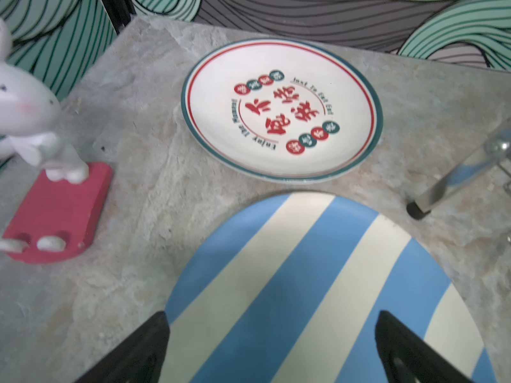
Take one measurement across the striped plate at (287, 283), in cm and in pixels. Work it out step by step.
Actual size ≈ 19.2 cm
Edge pixels: (175, 287), (454, 288)
Apparent size = √((454 - 175)² + (288 - 287)²) = 279 px
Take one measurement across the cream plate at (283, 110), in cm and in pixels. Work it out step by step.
Actual size ≈ 19.5 cm
Edge pixels: (184, 85), (379, 134)
Apparent size = √((379 - 184)² + (134 - 85)²) = 201 px
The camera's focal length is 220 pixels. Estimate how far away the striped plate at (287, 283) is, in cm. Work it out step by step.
Depth = focal length × actual size / apparent size = 220 × 19.2 / 279 = 15.1 cm
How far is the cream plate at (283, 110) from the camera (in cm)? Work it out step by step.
Depth = focal length × actual size / apparent size = 220 × 19.5 / 201 = 21.3 cm
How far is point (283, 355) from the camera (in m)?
0.131
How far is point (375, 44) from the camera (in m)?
0.348
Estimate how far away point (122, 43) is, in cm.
27.8
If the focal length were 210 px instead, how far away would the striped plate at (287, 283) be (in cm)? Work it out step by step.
Depth = focal length × actual size / apparent size = 210 × 19.2 / 279 = 14.5 cm
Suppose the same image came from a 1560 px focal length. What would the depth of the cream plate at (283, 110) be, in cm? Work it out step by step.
Depth = focal length × actual size / apparent size = 1560 × 19.5 / 201 = 151.3 cm
